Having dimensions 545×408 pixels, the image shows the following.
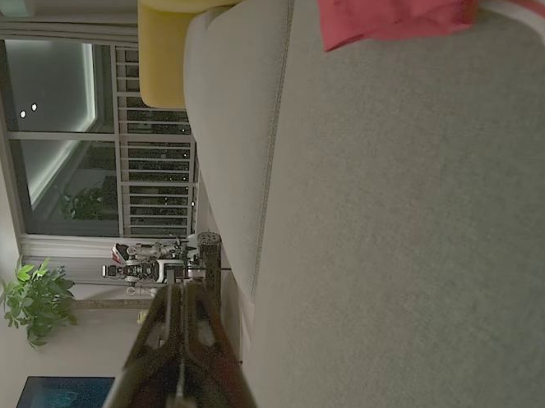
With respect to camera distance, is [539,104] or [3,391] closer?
[539,104]

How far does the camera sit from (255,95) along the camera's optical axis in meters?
0.68

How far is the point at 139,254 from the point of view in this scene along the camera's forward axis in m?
3.29

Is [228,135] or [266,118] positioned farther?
[228,135]

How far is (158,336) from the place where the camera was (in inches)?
3.14

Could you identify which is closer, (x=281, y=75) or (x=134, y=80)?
(x=281, y=75)

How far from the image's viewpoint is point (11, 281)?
3.48m

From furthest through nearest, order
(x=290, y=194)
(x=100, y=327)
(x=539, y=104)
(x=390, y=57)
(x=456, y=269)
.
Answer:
1. (x=100, y=327)
2. (x=290, y=194)
3. (x=390, y=57)
4. (x=456, y=269)
5. (x=539, y=104)

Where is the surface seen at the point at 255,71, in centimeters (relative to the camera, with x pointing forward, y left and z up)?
(68.1, 3.1, 20.8)

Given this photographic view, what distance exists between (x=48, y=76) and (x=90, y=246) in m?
1.75

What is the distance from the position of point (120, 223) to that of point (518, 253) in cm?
453.9

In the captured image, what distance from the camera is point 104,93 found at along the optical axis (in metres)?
3.87

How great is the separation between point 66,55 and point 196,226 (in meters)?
2.16

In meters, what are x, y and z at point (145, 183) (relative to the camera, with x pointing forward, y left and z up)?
(4.241, 1.352, 0.237)

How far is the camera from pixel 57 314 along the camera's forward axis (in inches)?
135.06

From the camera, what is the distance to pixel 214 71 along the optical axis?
3.524 feet

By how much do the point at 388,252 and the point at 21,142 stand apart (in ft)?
14.72

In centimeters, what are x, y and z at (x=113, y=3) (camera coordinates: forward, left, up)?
(340.8, 132.1, 168.7)

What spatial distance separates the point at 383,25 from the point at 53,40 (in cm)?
401.5

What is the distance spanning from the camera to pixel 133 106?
396.6 cm

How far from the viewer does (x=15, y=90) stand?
12.107 ft

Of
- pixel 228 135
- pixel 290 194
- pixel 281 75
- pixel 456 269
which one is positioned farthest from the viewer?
pixel 228 135

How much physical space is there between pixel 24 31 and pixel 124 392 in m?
4.18
